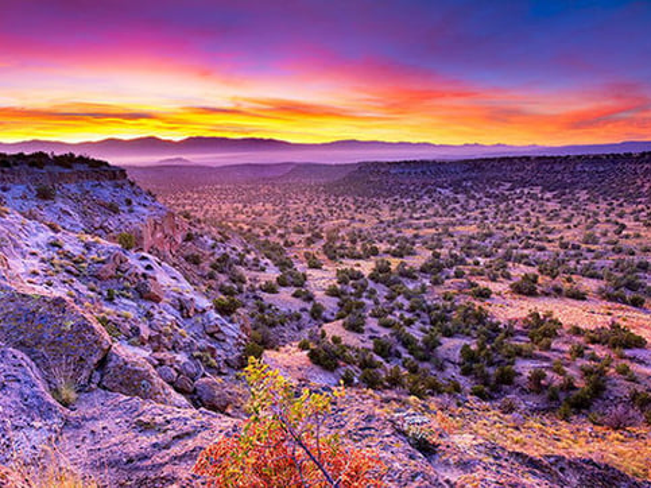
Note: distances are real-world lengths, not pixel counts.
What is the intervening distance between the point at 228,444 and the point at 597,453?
6940mm

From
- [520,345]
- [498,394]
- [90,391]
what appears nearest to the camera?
[90,391]

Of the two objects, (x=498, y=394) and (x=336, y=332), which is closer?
(x=498, y=394)

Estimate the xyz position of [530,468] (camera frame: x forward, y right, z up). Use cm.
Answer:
(597, 277, -312)

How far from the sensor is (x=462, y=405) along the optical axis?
10.3 metres

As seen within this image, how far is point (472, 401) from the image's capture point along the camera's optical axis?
35.2 ft

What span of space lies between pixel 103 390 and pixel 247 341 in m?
6.07

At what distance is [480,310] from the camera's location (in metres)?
16.3

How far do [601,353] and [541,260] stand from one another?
12617mm

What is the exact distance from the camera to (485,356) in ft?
42.6

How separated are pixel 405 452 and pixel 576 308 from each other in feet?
50.2

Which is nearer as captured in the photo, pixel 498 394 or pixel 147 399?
pixel 147 399

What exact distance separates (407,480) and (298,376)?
5.67 m

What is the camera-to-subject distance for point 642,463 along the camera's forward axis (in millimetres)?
7557

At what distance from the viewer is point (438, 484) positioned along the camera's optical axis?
15.1 ft

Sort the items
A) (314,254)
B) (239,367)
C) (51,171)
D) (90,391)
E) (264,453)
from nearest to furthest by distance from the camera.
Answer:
(264,453)
(90,391)
(239,367)
(51,171)
(314,254)

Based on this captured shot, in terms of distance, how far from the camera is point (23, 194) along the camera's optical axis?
13467mm

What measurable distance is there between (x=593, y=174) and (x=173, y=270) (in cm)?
5789

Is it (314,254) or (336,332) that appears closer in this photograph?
(336,332)

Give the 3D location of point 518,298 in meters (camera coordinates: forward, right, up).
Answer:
(18.74, 8.20, -2.40)

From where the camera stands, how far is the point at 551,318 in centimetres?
1557

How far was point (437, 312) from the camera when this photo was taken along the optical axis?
54.5ft

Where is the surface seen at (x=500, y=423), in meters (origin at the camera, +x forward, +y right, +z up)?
(9.24, 3.70, -3.92)
